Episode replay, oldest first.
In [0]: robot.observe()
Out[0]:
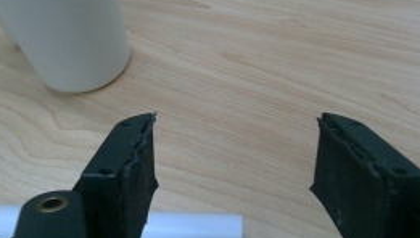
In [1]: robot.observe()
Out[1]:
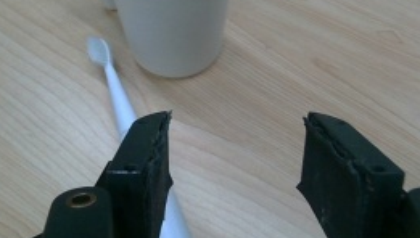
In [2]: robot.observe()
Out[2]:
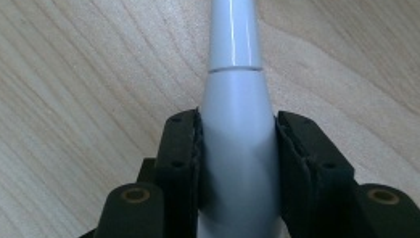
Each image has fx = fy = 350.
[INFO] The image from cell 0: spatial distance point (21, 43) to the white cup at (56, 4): 5 cm
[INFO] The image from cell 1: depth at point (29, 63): 26 cm
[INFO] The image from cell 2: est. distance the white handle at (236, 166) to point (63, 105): 7 cm
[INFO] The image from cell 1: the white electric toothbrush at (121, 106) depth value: 23 cm
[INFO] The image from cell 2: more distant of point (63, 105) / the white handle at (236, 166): point (63, 105)
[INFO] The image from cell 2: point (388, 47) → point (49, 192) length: 12 cm
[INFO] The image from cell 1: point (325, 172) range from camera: 9 cm
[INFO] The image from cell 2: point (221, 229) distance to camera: 9 cm
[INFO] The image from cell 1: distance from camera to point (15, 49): 26 cm
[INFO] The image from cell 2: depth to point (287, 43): 12 cm
